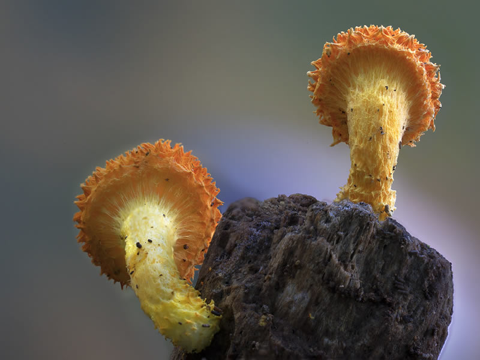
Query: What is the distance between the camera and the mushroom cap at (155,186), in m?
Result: About 0.072 meters
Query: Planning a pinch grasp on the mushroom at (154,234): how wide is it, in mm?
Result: About 24 millimeters
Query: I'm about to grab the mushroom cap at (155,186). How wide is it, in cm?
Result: About 2.6 centimeters
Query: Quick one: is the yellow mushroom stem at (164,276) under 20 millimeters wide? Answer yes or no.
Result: Yes
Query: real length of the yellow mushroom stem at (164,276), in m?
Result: About 0.025 meters
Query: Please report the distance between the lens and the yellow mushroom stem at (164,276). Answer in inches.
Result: About 2.5 inches
